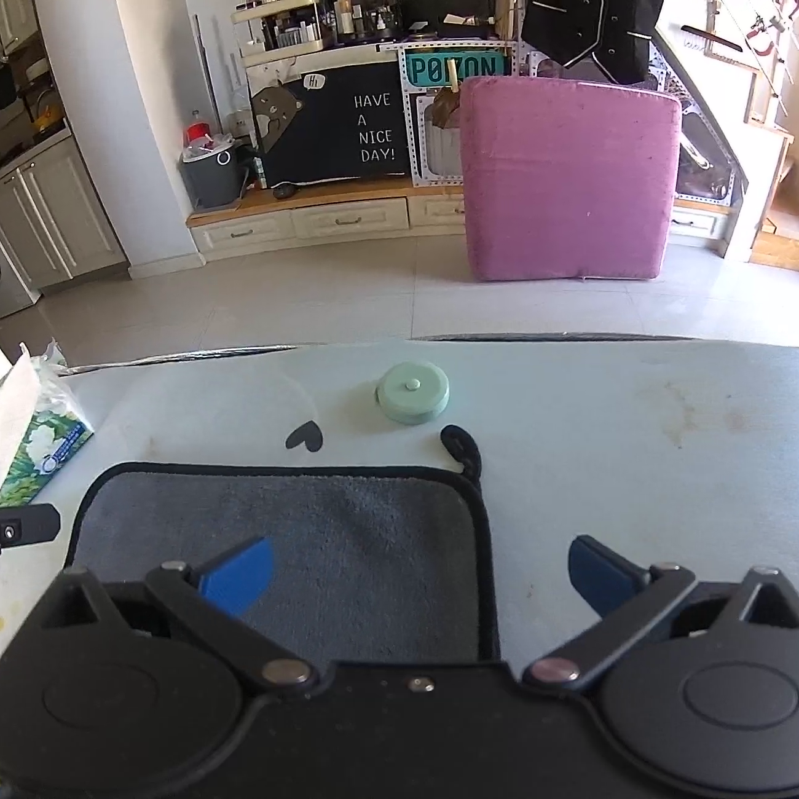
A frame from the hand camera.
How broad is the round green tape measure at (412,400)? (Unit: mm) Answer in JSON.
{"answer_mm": 52}
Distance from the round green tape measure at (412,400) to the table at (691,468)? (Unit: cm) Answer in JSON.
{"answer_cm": 20.1}
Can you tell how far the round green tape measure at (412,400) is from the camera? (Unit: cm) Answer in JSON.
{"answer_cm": 31.2}
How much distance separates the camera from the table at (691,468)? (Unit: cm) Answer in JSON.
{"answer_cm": 27.4}
